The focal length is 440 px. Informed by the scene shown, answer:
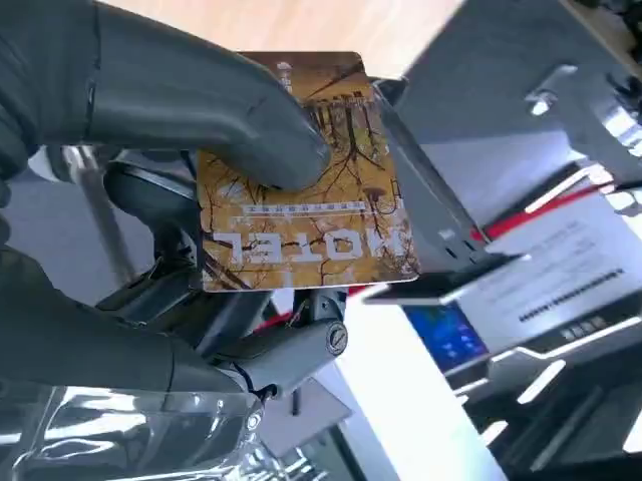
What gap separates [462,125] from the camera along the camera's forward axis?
9.783 feet

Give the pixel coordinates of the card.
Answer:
(306, 195)

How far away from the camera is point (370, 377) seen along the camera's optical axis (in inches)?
128.87

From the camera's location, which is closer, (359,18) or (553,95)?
(359,18)

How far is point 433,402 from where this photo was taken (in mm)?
3388

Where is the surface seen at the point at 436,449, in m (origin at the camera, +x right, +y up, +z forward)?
(0.848, -1.536, 3.167)

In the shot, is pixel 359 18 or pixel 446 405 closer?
pixel 359 18

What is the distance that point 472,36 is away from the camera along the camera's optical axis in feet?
6.928

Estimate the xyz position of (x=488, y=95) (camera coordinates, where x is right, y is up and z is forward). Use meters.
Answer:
(1.055, 0.918, 2.763)

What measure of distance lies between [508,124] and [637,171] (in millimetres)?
984

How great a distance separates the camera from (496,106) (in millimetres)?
2979

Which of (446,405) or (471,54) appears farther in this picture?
(446,405)

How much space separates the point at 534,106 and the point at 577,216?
303.1 cm

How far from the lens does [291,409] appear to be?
1.509 metres

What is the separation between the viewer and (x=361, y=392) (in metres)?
3.169

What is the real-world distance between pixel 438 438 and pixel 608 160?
7.411 ft

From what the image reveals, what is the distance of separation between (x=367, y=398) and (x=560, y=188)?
4125 mm

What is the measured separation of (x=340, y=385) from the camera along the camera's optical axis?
3236 millimetres
